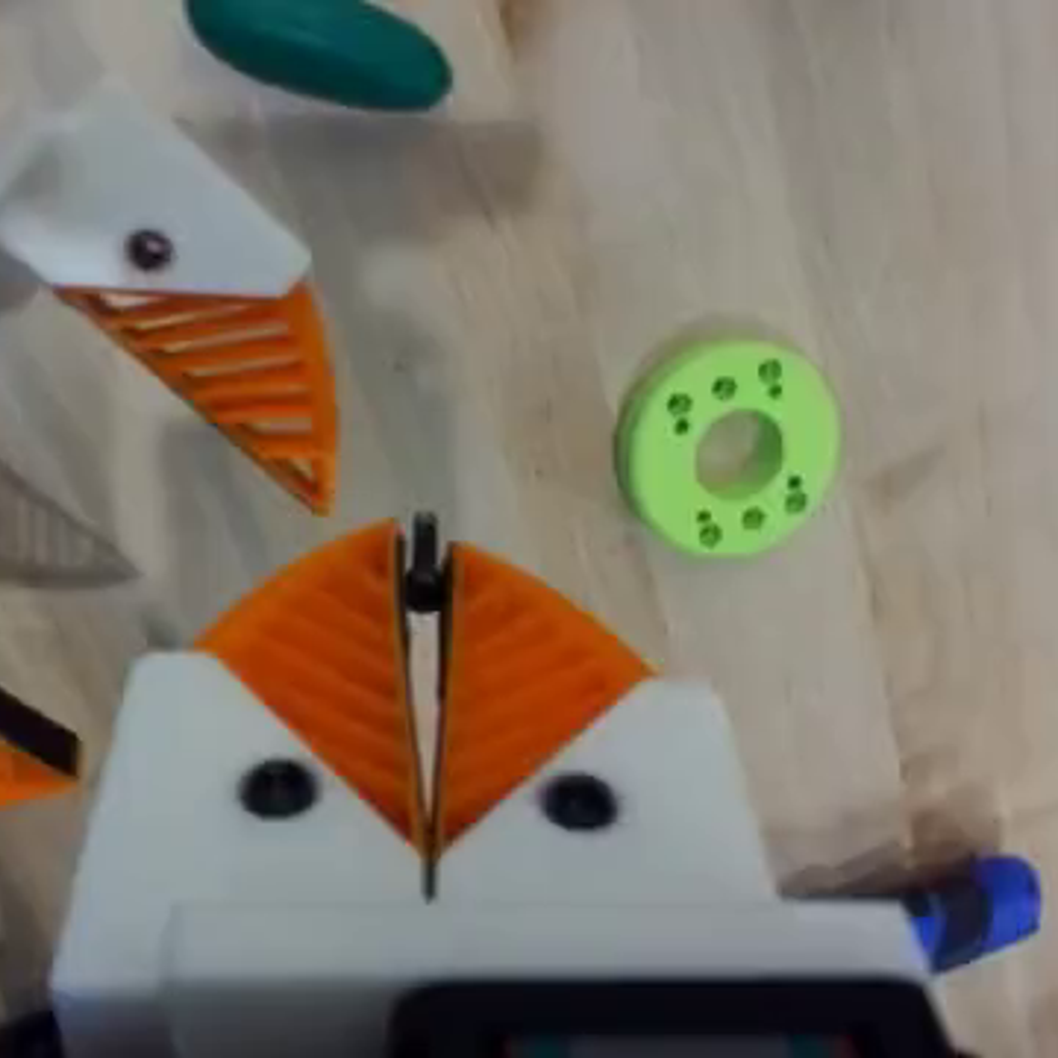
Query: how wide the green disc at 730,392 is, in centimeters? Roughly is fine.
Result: 9cm
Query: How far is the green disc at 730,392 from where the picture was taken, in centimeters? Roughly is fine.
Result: 42cm
